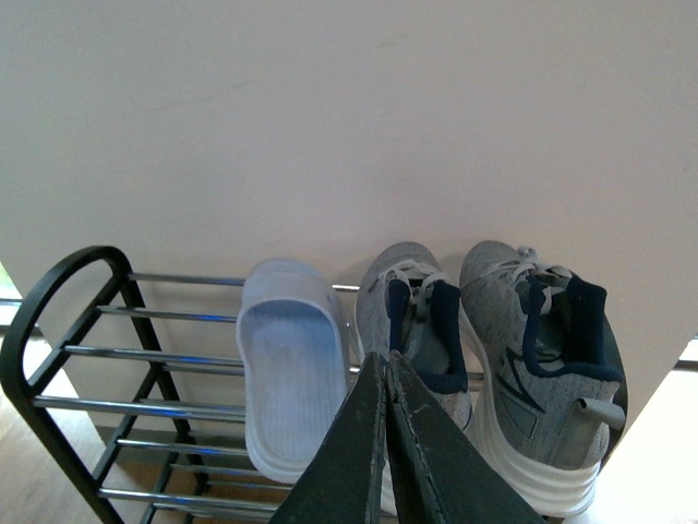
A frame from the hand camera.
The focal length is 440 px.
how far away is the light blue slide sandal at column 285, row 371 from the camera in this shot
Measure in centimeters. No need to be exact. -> 39 centimeters
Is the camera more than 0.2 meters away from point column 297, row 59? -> yes
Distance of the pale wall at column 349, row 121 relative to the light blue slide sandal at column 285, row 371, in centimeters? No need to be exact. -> 25 centimeters
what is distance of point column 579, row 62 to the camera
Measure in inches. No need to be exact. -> 15 inches
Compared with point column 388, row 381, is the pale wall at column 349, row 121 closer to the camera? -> no
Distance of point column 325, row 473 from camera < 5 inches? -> yes
